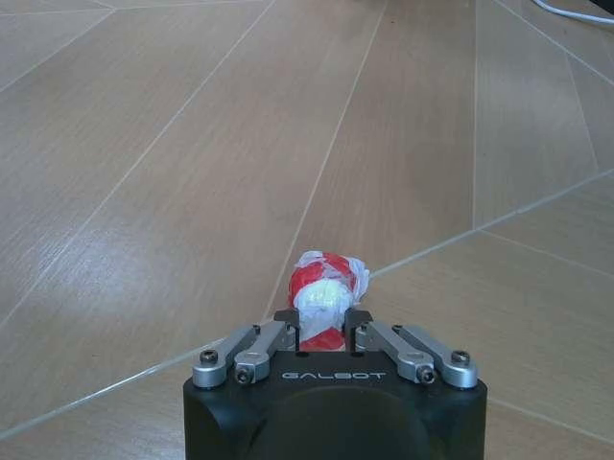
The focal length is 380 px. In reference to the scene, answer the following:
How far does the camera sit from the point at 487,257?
30.4 centimetres

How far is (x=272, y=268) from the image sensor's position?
0.870 ft

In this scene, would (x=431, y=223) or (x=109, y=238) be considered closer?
(x=109, y=238)

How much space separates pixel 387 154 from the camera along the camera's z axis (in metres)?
0.355

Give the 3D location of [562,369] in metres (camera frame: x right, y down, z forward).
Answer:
(0.180, 0.095, 0.257)

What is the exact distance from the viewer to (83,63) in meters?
0.356

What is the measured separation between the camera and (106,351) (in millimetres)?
215

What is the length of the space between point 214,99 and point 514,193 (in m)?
0.300

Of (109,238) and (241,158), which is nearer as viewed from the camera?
(109,238)

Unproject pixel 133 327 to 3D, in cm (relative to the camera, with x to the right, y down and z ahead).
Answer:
(-10.2, 5.7, 22.5)

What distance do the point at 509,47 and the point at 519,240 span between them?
14.43 inches

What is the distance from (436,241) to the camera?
30.4 centimetres

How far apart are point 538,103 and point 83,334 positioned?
531mm

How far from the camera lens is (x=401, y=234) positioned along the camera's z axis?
0.992 ft

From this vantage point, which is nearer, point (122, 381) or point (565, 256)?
point (122, 381)

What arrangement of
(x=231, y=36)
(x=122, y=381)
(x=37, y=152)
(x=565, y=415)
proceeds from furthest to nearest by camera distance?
1. (x=231, y=36)
2. (x=37, y=152)
3. (x=565, y=415)
4. (x=122, y=381)

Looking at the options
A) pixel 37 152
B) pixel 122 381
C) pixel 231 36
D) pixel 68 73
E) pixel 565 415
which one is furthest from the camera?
pixel 231 36

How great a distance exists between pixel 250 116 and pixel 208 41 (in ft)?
0.430

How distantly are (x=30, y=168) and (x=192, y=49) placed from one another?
0.210m

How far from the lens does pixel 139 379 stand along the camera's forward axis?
0.210 m

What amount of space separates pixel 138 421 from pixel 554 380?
264mm

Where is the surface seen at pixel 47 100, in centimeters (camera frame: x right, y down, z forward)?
(-22.0, -11.5, 32.0)

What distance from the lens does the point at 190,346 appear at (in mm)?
226
